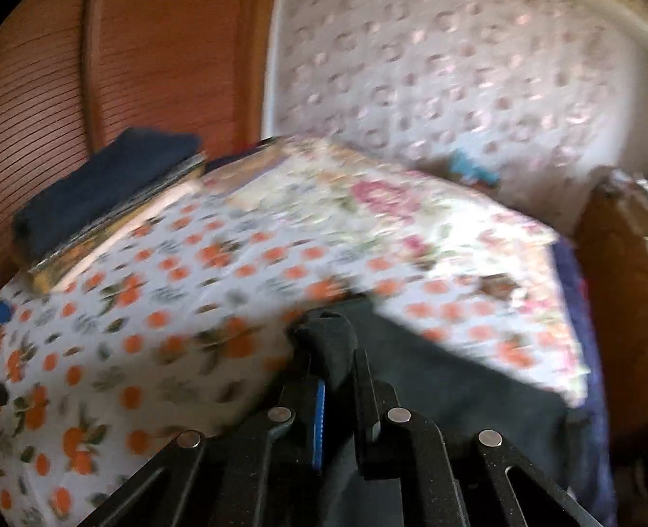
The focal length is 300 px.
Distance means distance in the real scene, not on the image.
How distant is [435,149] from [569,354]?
175.4 cm

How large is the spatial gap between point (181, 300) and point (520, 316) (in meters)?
0.325

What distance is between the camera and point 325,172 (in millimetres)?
1112

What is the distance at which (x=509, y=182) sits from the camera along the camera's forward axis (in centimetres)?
155.3

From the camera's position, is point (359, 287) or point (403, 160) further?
point (403, 160)

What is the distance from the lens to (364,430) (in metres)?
0.068

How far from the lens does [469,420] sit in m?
0.158

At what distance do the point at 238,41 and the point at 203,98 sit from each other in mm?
291

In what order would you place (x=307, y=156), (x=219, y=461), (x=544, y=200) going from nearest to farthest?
(x=219, y=461) → (x=307, y=156) → (x=544, y=200)

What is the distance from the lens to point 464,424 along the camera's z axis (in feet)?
0.511

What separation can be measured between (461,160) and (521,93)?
60.8 cm

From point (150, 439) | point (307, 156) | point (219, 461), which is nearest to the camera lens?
point (219, 461)

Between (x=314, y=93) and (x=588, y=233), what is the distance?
202.3 cm

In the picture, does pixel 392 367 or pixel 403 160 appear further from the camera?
pixel 403 160

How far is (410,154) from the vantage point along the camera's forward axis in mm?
1785

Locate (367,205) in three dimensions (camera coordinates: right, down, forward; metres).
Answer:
(0.140, -0.187, 0.937)

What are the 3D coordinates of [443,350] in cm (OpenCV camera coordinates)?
(9.3, 6.7, 21.2)

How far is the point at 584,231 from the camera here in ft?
4.373

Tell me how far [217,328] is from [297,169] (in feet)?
3.142

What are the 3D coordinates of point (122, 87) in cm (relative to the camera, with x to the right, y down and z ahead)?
(-59.4, -52.7, 60.3)

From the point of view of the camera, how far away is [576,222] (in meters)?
1.426

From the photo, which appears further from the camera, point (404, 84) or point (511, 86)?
point (404, 84)

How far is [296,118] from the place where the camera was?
1.962 meters
